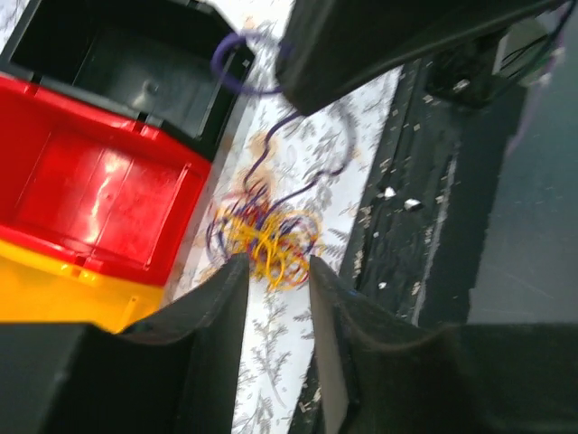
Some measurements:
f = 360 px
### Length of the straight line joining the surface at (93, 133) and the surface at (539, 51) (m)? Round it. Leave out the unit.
0.49

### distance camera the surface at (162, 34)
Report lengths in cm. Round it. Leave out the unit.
36

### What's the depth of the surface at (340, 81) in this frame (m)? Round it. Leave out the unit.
0.10

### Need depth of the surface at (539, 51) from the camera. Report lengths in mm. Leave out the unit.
406

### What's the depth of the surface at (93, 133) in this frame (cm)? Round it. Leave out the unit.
33

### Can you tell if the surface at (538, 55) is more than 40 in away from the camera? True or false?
False

